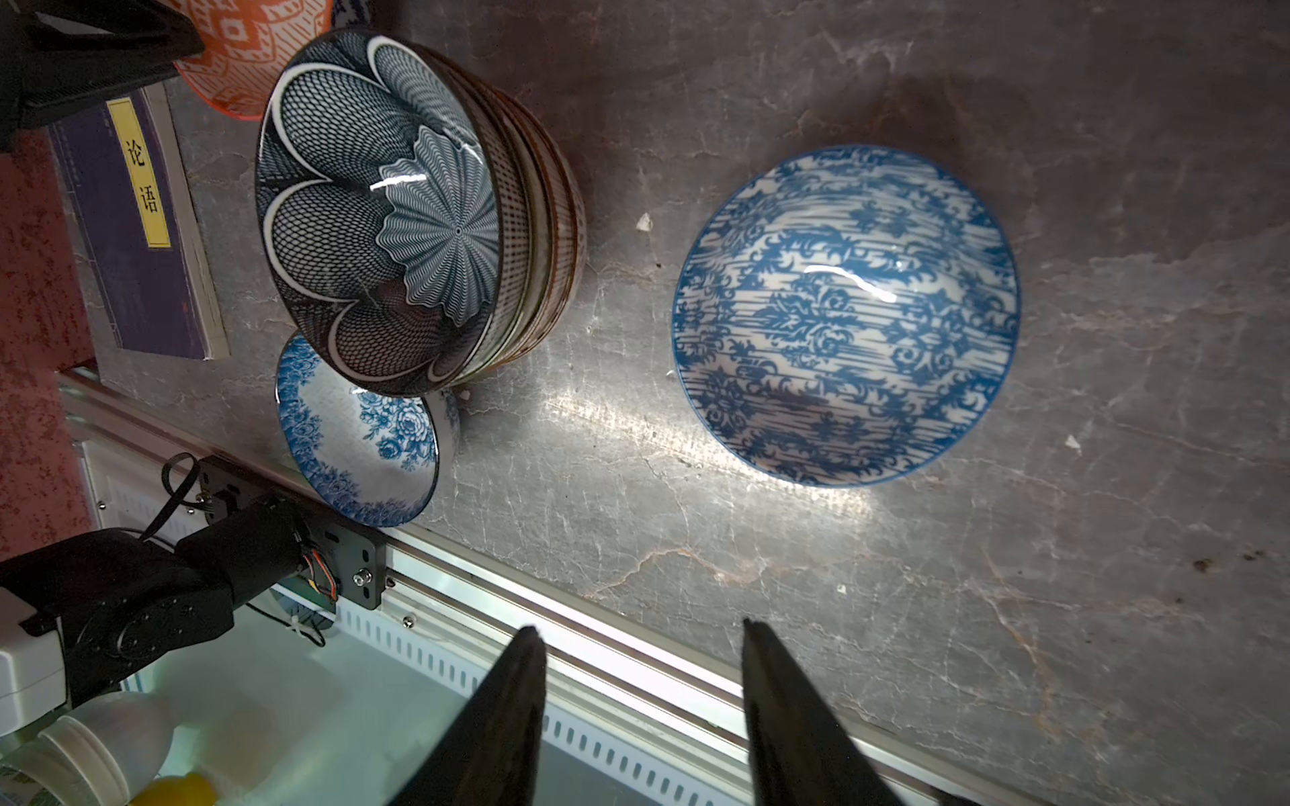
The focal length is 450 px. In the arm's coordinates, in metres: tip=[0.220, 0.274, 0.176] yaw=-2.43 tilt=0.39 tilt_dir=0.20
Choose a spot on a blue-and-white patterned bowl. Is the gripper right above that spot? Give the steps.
Blue-and-white patterned bowl: at (848, 303)
Where the gripper would land: (724, 455)
Gap right in the picture ~ 0.045 m
Gap up in the picture ~ 0.056 m
Picture right, in the arm's axes = (cos(yaw), sin(yaw)) = (cos(-2.43), sin(-2.43)) = (-0.757, -0.653)
Picture up, in the arm's axes = (-sin(yaw), cos(yaw)) = (0.653, -0.757)
Move = gap right * picture right + gap up * picture up = 0.045 * (-0.757, -0.653) + 0.056 * (0.653, -0.757) = (0.003, -0.072) m
Goal = tip + move = (0.220, 0.274) + (0.003, -0.072) = (0.223, 0.202) m
Distance to move = sqrt(0.003**2 + (-0.072)**2) = 0.072 m
Lined up (within 0.02 m)? 0.072 >= 0.02, so no
